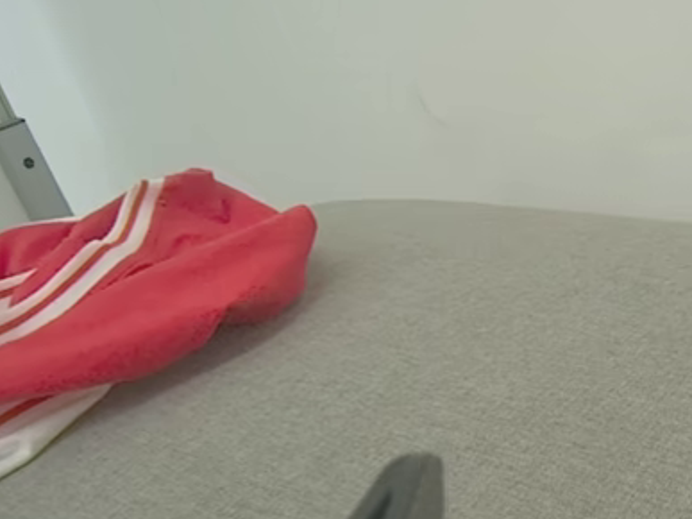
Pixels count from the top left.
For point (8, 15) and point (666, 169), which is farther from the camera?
Point (8, 15)
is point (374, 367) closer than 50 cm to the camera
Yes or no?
Yes
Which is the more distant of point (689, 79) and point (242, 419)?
Point (689, 79)
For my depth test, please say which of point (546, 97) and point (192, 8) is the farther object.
Point (192, 8)
